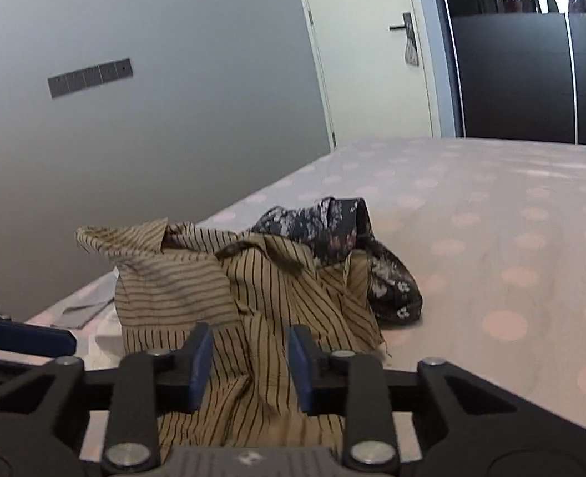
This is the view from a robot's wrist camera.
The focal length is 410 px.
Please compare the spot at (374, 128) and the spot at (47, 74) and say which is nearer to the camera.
The spot at (47, 74)

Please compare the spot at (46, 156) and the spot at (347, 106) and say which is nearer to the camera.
The spot at (46, 156)

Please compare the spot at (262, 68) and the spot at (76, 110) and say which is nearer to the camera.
The spot at (76, 110)

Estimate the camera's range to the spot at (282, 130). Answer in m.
2.52 meters

